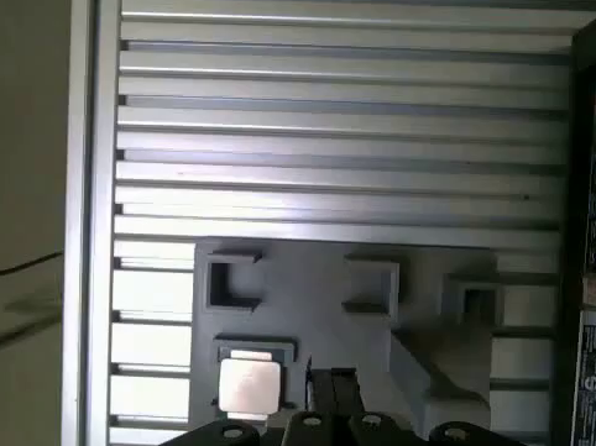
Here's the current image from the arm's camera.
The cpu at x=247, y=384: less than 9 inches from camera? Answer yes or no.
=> no
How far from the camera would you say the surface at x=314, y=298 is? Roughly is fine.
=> about 14 inches
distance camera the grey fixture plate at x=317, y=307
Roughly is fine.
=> about 14 inches
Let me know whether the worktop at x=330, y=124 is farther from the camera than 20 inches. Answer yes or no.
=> no
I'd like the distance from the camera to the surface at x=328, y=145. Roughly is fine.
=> about 14 inches
